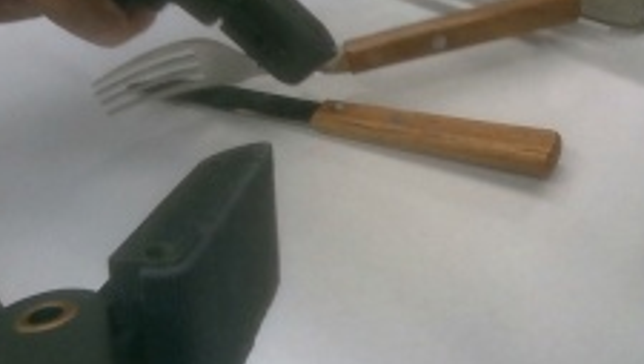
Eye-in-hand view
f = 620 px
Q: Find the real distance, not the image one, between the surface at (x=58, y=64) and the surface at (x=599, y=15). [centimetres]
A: 27.0
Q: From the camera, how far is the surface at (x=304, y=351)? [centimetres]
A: 19.5
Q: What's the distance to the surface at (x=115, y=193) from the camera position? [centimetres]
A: 26.3
